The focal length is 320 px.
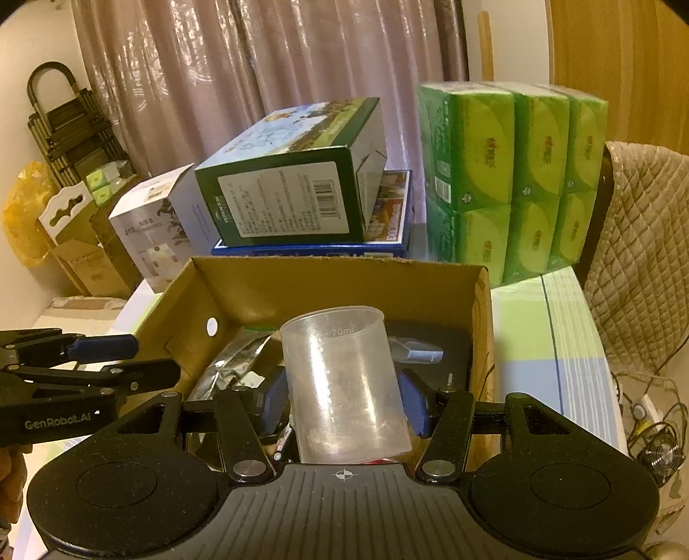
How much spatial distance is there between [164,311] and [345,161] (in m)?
0.257

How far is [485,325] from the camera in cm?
23.4

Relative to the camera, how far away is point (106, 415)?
0.109 meters

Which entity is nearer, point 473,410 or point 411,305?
point 473,410

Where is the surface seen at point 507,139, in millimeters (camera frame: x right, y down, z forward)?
(172, -167, 279)

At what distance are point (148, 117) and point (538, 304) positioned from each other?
1.822 metres

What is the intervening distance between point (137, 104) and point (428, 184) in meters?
1.707

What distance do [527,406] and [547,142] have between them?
0.340 m

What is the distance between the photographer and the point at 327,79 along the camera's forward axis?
109.2cm

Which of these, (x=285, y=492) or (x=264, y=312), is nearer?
(x=285, y=492)

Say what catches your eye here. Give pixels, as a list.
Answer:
- clear cup [344,383]

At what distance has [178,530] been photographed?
37 mm

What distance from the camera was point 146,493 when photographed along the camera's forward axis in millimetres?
43

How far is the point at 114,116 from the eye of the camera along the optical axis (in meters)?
1.290

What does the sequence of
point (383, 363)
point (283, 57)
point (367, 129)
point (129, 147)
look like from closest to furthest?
point (383, 363) → point (367, 129) → point (283, 57) → point (129, 147)

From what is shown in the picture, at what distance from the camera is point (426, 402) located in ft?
0.327

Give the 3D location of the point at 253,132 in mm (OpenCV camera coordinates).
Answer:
(-133, -244, 420)

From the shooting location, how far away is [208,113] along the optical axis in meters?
1.244
